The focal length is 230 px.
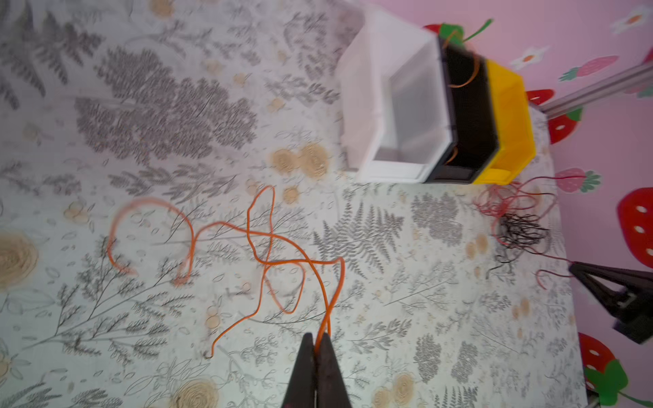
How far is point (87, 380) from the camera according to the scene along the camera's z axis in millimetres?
179

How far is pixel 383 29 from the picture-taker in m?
0.29

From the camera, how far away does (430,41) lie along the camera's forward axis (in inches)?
11.93

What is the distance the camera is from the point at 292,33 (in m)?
0.30

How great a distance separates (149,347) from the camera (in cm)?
19.9

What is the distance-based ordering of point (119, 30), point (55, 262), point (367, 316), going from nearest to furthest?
point (55, 262)
point (119, 30)
point (367, 316)

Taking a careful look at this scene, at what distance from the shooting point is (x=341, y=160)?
312mm

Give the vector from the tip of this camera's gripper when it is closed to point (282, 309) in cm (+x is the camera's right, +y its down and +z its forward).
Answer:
(-3.7, 4.8, 16.0)

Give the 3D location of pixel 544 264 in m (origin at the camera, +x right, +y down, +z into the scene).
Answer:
(0.541, 0.110, 0.540)

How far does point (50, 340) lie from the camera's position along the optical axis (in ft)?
0.57

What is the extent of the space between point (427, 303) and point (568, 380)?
50.3 centimetres

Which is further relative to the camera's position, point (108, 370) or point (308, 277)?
point (308, 277)

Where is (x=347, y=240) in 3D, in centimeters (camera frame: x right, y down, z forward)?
(4.0, 3.4, 30.1)

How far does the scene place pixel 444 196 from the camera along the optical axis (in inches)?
15.82

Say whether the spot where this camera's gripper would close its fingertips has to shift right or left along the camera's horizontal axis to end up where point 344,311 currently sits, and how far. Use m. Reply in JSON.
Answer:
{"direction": "right", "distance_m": 0.036}

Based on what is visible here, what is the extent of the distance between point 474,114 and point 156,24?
17.10 inches

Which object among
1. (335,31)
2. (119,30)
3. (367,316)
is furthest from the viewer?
(335,31)

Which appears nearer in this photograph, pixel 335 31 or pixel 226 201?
pixel 226 201

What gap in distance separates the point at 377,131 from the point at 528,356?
556mm

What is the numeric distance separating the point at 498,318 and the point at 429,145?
1.171 ft

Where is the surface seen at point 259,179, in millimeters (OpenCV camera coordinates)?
(-66, -37, 259)

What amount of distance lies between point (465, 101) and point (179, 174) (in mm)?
429

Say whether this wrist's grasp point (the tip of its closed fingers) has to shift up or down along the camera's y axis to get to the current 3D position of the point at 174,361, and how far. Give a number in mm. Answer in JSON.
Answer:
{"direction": "down", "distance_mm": 73}

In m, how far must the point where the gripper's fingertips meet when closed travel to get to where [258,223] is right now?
0.18

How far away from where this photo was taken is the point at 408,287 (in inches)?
13.39

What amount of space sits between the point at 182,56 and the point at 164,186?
0.13 m
